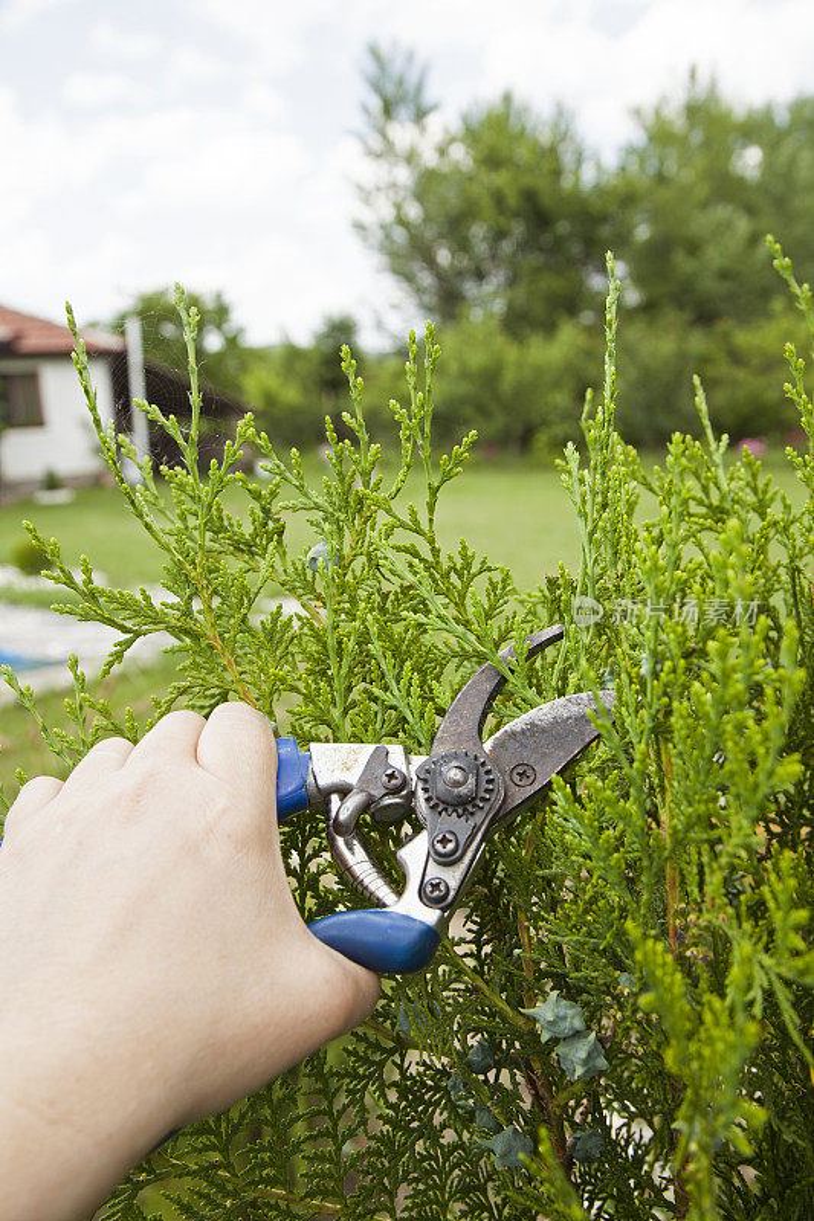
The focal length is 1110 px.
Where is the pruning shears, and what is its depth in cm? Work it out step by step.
Pixel: (439, 805)
Edge pixels: (310, 927), (564, 631)
Size in pixels = √((564 - 310)² + (927 - 631)²) = 390 px
Real size ≈ 12.3 cm
Distance from the camera = focal length · real size / size in pixels = 1110 · 12.3 / 390 = 35.0 cm
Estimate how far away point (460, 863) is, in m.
0.335
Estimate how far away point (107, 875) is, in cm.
29.6
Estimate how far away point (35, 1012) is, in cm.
27.2
